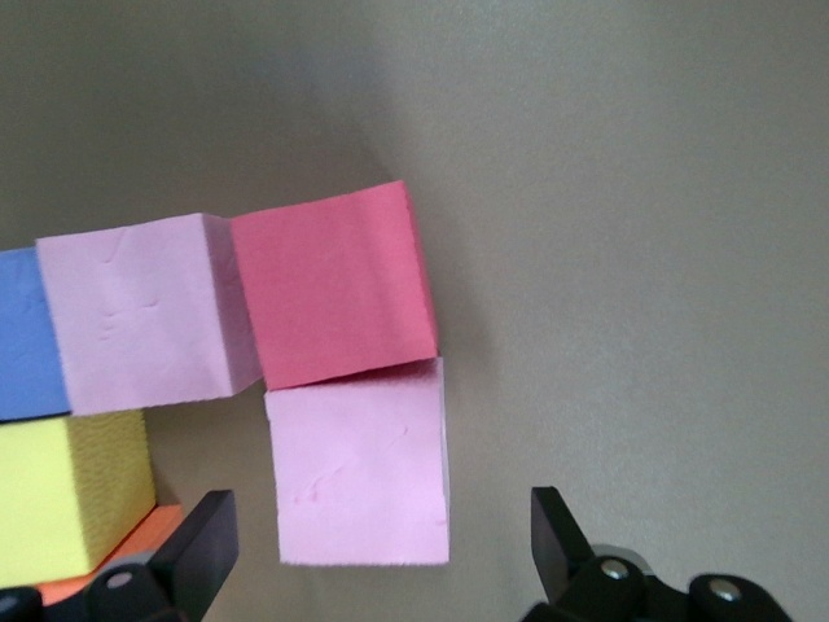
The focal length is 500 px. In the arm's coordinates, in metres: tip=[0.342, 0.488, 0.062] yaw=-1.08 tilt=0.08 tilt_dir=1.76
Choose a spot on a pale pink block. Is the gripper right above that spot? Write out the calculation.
Pale pink block: at (148, 307)
Where the gripper would land: (385, 493)
Gap right in the picture ≈ -0.077 m
Gap up in the picture ≈ 0.062 m
Picture right, in the arm's axes = (cos(yaw), sin(yaw)) = (cos(-1.08), sin(-1.08)) = (0.471, -0.882)
Picture up, in the arm's axes = (-sin(yaw), cos(yaw)) = (0.882, 0.471)
Move = gap right · picture right + gap up · picture up = -0.077 · (0.471, -0.882) + 0.062 · (0.882, 0.471) = (0.018, 0.097) m
New position = tip + move = (0.342, 0.488) + (0.018, 0.097) = (0.360, 0.585) m
Distance to move = √(0.018² + 0.097²) = 0.099 m
Lined up (within 0.02 m)? 0.099 ≥ 0.02, so no
